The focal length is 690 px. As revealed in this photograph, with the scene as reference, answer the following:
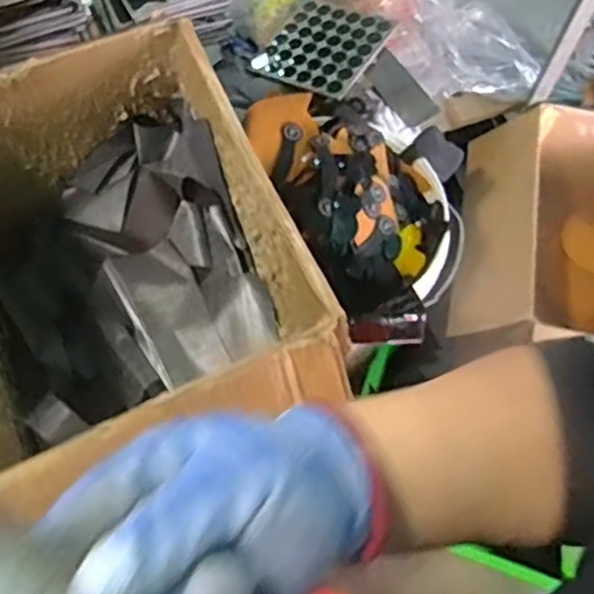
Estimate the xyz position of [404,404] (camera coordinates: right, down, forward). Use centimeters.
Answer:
(4.9, 4.7, 32.1)

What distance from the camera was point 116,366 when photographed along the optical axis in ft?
2.513

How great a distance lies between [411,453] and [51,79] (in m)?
0.557

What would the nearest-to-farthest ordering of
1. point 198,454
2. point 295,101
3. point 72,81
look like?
point 198,454 → point 72,81 → point 295,101

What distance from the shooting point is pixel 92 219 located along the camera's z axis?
80.0 cm

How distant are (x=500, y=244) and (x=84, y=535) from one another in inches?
40.20

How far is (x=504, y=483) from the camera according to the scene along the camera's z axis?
32.1 cm

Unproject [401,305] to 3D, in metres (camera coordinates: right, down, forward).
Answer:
(0.142, 0.007, 0.934)

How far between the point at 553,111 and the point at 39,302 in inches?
35.12

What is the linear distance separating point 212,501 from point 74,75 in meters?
0.570

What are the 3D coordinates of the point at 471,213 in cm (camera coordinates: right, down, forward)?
(30.0, -14.8, 116.8)

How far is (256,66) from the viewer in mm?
1147

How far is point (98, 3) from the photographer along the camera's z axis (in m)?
1.164

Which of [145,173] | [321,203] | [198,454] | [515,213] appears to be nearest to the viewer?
[198,454]

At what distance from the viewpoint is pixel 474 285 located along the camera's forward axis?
1.176 m

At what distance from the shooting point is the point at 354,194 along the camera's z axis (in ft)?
3.073

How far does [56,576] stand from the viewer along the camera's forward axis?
0.228 m

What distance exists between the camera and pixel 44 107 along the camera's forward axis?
69.3 centimetres

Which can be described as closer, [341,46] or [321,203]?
[321,203]

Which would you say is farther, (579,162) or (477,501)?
(579,162)

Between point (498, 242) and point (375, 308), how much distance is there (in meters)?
0.348

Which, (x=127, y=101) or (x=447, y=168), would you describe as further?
(x=447, y=168)

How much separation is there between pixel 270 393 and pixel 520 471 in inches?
9.61
